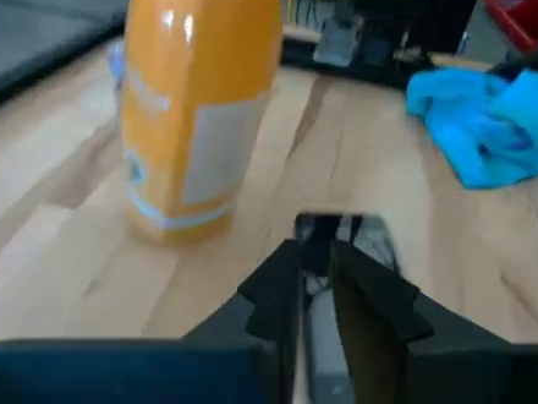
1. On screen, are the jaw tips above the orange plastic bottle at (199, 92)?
No.
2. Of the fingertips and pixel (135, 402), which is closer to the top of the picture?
The fingertips are nearer the top of the picture than pixel (135, 402).
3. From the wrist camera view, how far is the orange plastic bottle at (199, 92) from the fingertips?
The fingertips are 12.7 cm from the orange plastic bottle at (199, 92).
